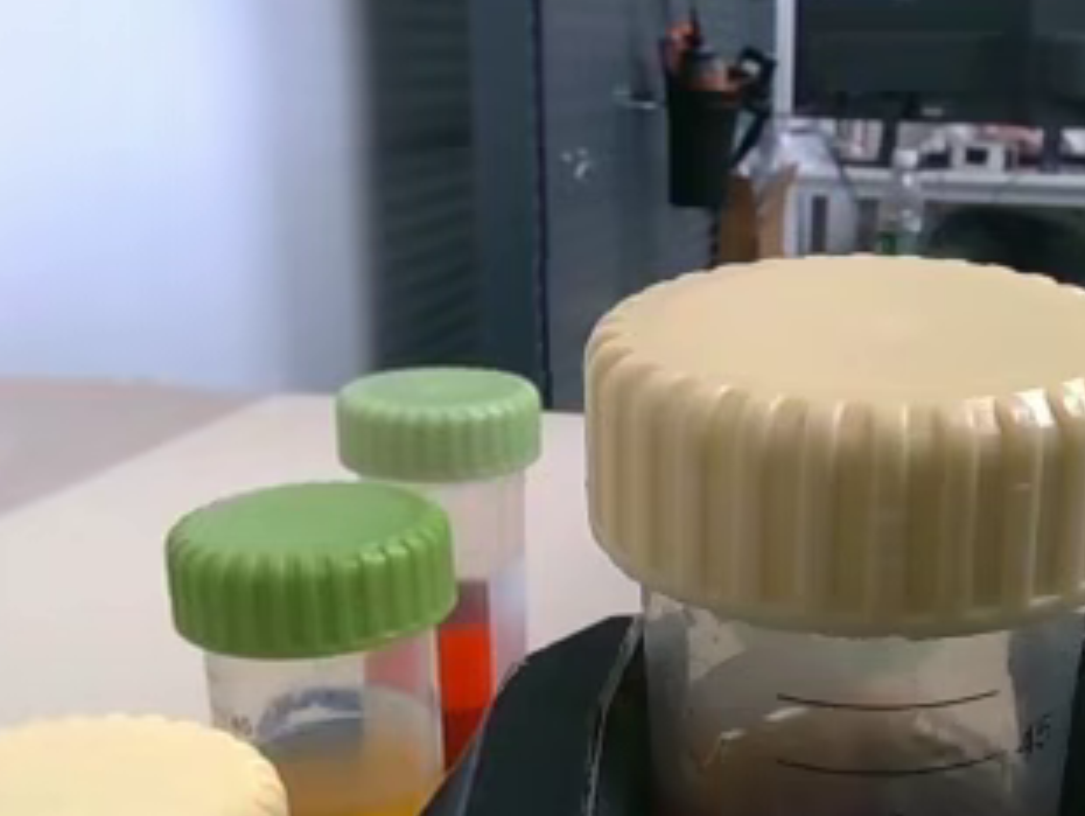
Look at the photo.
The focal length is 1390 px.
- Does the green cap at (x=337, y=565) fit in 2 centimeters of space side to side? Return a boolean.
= false
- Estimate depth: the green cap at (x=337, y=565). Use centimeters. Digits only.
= 16.1
